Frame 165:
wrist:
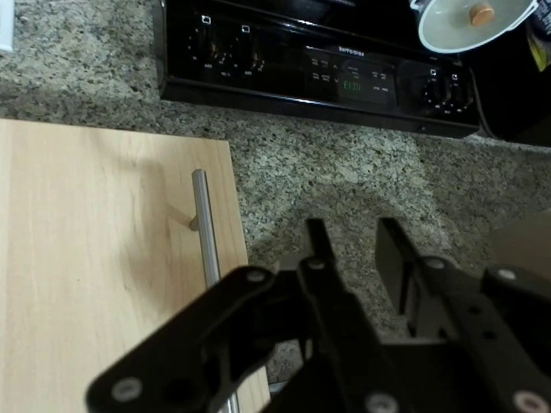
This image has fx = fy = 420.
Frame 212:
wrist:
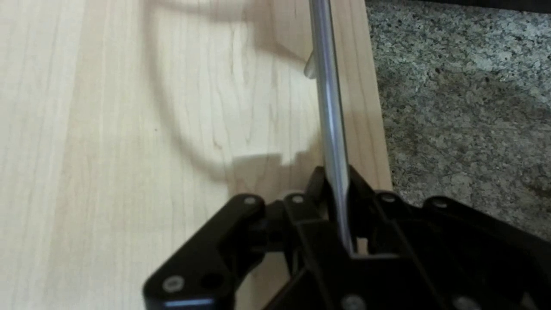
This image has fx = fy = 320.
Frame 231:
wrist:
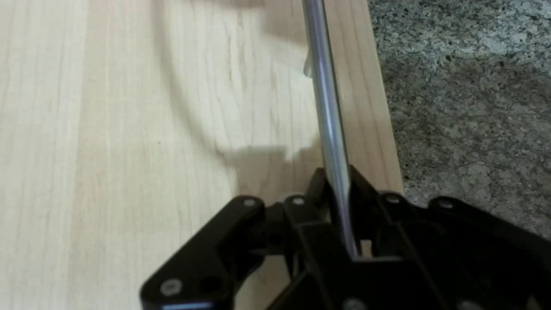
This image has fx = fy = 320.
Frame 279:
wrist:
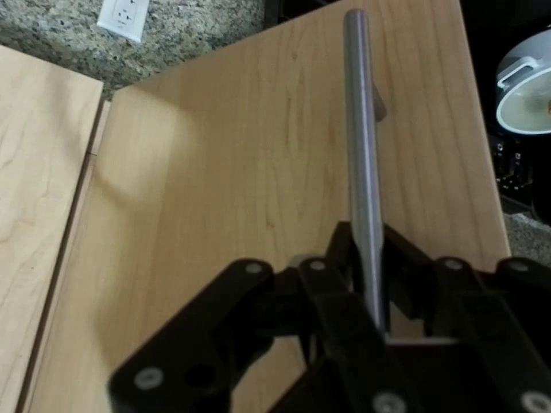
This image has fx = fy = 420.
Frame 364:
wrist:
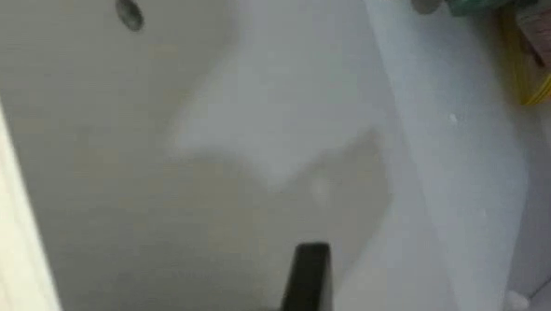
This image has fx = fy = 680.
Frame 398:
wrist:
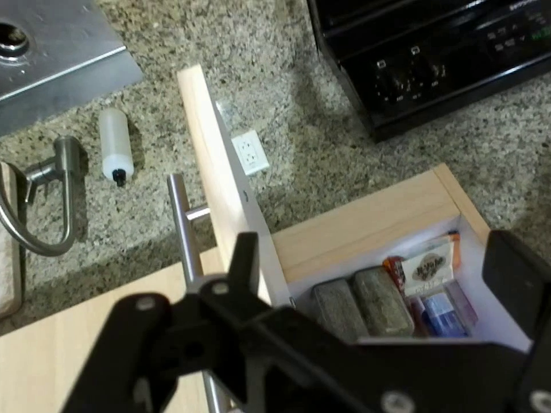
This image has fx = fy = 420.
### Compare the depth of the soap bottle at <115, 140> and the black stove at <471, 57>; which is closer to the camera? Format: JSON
{"answer": "black stove"}

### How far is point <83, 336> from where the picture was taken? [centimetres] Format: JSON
{"answer_cm": 48.9}

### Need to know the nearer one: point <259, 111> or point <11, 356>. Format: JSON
{"answer": "point <11, 356>"}

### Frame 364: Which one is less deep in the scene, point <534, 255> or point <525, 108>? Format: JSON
{"answer": "point <534, 255>"}

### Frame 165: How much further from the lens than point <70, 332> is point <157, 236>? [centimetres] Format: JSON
{"answer_cm": 5.5}

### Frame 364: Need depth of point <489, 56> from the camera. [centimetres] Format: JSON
{"answer_cm": 50.8}

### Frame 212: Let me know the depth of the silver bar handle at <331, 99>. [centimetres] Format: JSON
{"answer_cm": 15.7}

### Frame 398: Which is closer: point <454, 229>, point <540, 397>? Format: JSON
{"answer": "point <540, 397>"}

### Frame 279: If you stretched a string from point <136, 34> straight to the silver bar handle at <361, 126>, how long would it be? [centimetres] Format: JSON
{"answer_cm": 68.6}

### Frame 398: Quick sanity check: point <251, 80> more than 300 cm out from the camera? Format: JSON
{"answer": false}

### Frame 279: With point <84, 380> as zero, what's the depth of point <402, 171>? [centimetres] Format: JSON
{"answer_cm": -5.0}

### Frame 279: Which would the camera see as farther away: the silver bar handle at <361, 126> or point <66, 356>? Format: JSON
{"answer": "point <66, 356>"}

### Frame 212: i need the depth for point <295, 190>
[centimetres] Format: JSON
{"answer_cm": 17.6}

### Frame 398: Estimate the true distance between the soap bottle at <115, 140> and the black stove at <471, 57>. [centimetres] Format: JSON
{"answer_cm": 77.4}

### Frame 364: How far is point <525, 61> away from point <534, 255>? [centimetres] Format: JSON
{"answer_cm": 16.3}

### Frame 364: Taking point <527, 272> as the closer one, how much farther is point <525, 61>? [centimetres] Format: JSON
{"answer_cm": 9.8}

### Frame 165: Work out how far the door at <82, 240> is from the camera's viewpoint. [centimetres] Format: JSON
{"answer_cm": 31.1}

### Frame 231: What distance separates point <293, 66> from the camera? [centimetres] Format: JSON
{"answer_cm": 20.8}

